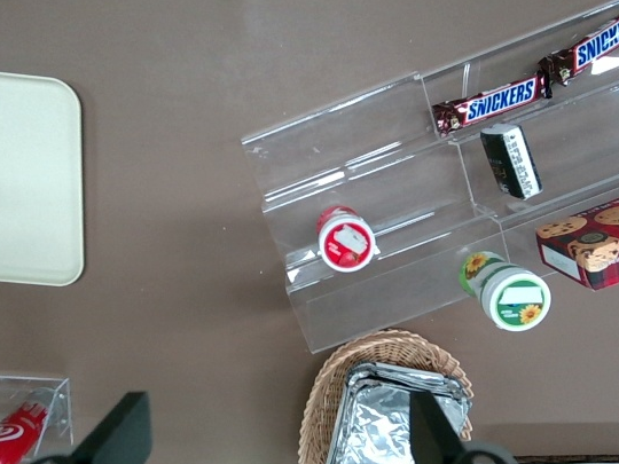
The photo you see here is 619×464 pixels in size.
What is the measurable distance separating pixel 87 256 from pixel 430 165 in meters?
0.456

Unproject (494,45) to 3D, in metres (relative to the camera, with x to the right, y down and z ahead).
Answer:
(0.220, -0.222, 0.545)

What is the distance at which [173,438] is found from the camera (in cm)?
65.8

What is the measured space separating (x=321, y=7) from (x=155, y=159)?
10.62 inches

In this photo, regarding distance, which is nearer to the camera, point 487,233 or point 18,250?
point 487,233

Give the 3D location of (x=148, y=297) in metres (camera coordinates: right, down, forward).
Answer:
(-0.216, 0.088, 0.611)

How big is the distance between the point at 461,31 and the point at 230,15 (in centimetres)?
27.0

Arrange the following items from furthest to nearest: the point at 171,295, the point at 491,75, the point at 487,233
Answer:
the point at 171,295 > the point at 491,75 > the point at 487,233

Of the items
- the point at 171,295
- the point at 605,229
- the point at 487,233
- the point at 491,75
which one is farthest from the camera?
the point at 171,295

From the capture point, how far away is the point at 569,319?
626mm

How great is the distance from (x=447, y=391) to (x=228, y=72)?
1.542ft

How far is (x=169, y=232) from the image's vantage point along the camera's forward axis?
23.29 inches

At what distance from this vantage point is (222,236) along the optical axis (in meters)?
0.594

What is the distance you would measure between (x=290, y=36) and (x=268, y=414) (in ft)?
1.663

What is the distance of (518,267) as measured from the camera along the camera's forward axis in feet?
1.217

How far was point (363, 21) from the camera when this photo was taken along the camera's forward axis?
0.537 m

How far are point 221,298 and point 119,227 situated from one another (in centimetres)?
16.0

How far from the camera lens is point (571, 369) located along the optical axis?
2.112 feet

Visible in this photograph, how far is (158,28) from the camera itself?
0.534 m

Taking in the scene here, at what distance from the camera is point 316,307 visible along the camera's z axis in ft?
1.611

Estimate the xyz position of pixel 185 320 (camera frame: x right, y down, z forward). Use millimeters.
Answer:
(-169, 120, 619)

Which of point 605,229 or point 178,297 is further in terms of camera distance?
point 178,297
